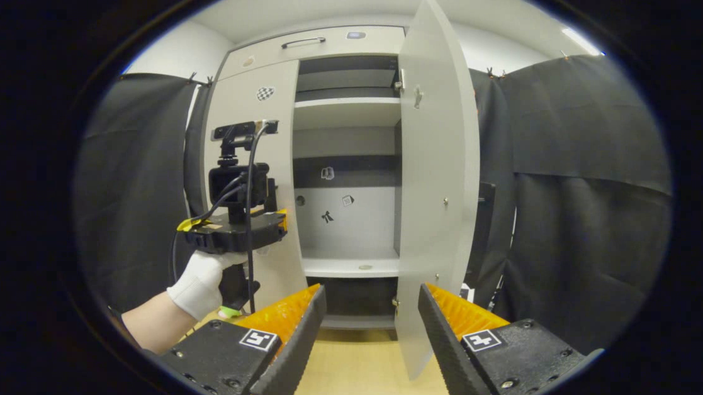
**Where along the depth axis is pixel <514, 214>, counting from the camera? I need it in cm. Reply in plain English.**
From the lens, pixel <514, 214> is about 85.2 centimeters away.

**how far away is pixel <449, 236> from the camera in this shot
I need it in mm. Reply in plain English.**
From where the picture was taken, pixel <449, 236> is about 163 millimeters away.

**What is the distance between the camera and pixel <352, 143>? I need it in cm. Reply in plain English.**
Measured from the camera, pixel <352, 143> is 69.3 centimeters away.

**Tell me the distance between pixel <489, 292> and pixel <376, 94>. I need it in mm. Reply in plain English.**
Straight-line distance, pixel <489, 292> to pixel <376, 94>: 1455 millimeters.

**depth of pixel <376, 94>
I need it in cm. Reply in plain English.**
Looking through the camera, pixel <376, 94> is about 62.8 centimeters away.

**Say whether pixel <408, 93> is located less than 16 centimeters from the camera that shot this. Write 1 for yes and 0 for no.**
0

